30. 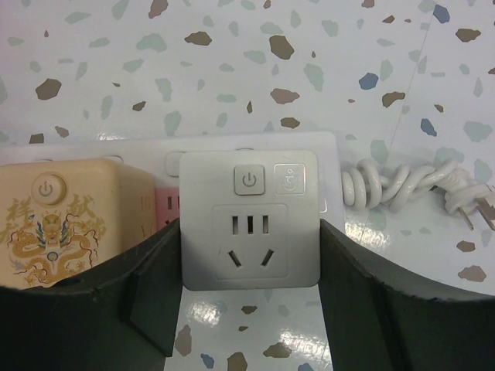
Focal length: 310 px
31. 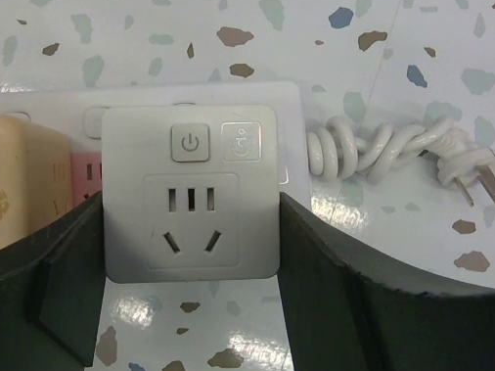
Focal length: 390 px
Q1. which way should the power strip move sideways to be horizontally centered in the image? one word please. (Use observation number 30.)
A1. right

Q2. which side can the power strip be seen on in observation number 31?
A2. left

